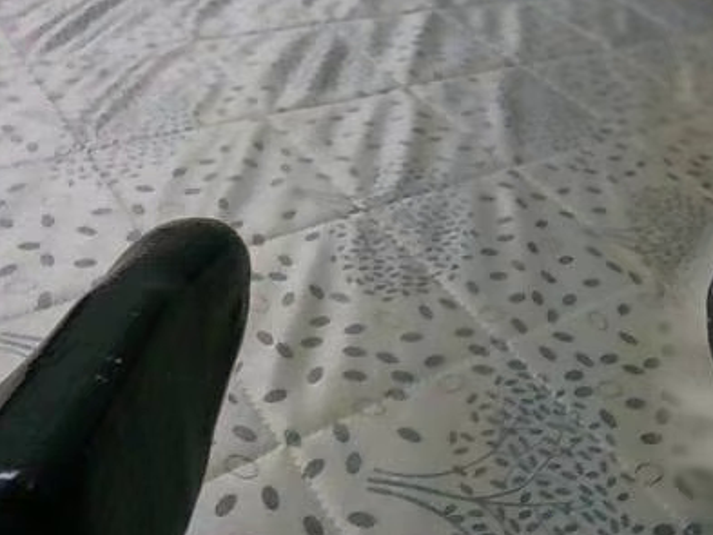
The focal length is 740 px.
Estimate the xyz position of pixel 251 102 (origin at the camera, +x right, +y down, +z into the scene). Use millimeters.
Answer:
(-60, -96, 431)

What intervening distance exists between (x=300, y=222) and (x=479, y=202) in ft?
0.306

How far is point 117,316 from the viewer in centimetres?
7.5

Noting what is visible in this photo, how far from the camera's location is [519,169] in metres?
0.403

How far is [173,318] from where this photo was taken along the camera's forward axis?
7.8 cm

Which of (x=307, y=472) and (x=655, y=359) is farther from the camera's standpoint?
(x=655, y=359)

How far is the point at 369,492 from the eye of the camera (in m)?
0.249

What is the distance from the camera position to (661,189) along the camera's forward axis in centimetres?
40.2

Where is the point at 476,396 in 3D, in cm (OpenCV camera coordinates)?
(4.6, 4.9, 28.1)

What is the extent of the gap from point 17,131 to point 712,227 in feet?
1.198

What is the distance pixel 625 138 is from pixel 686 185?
5.3cm

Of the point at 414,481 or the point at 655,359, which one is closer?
the point at 414,481

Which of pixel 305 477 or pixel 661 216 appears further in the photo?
pixel 661 216

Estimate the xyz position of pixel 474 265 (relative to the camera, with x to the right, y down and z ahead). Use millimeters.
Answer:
(54, -1, 337)

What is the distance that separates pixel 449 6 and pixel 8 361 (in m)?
0.426

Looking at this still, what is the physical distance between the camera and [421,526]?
0.241 meters

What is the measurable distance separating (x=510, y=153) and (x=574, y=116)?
7.1 centimetres

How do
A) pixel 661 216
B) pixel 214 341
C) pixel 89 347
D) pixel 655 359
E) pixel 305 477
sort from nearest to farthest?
1. pixel 89 347
2. pixel 214 341
3. pixel 305 477
4. pixel 655 359
5. pixel 661 216

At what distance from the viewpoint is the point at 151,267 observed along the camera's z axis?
0.280ft

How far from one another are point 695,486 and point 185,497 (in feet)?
0.739

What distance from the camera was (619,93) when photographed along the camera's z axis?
1.598 ft

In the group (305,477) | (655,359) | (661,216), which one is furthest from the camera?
(661,216)

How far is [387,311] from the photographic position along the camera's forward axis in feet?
1.020
